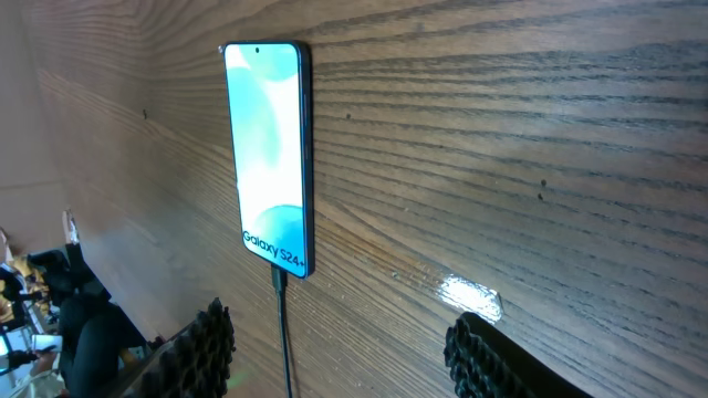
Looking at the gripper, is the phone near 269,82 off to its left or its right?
left
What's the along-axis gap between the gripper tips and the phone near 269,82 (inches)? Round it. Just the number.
6
